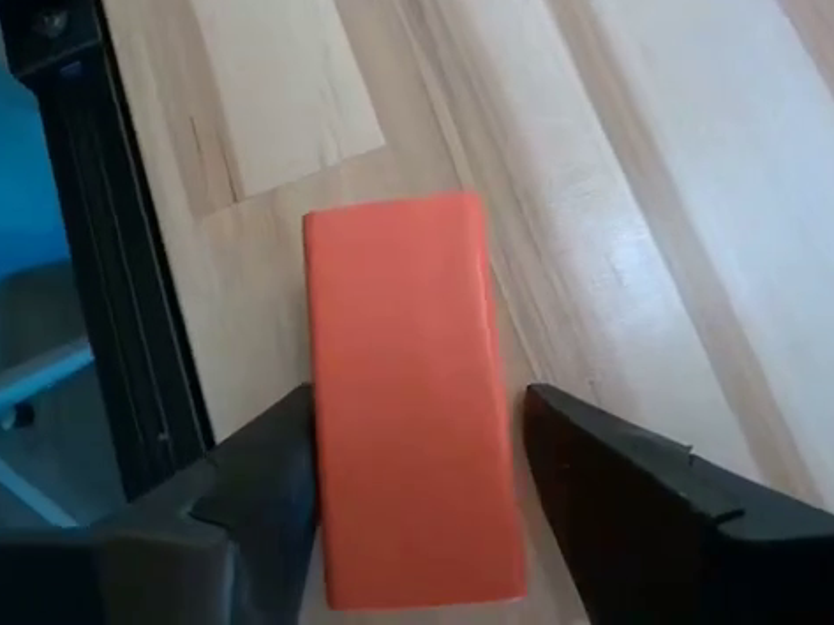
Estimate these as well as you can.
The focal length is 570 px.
Robot: what's my move to the orange block at (420,518) in my own frame, on all axes? A rough figure will do. left 0 inches / down 0 inches / back 1 inch
